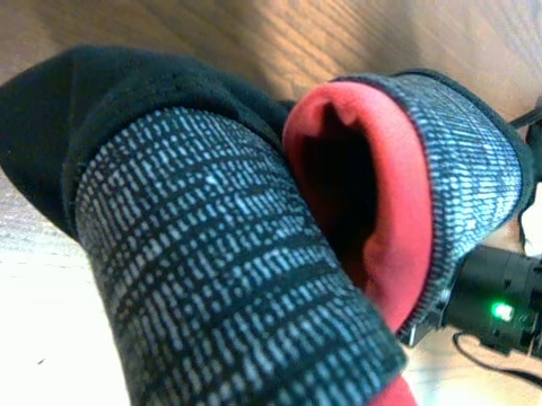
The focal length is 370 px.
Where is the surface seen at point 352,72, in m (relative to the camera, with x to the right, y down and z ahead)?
(0.072, -0.114, 0.317)

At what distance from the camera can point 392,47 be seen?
1.123 ft

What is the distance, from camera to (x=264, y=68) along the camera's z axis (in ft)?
0.873

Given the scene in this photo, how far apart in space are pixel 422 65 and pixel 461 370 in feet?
1.446

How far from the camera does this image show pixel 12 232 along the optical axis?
0.194m

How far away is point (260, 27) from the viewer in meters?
0.259

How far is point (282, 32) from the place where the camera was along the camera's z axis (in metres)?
0.271

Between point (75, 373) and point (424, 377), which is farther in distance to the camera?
point (424, 377)

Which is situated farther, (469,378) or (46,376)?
(469,378)

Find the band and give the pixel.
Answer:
[209,259]

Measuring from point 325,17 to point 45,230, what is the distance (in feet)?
0.819

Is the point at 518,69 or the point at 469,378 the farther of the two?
the point at 469,378

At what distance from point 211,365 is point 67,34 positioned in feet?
0.658

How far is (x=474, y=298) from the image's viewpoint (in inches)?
7.91

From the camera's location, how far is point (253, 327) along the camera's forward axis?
0.210 ft

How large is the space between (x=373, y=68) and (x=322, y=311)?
0.312 metres

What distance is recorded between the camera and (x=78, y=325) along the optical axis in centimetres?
21.9

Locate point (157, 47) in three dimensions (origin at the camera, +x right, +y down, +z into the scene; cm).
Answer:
(-6.7, -9.3, 22.2)
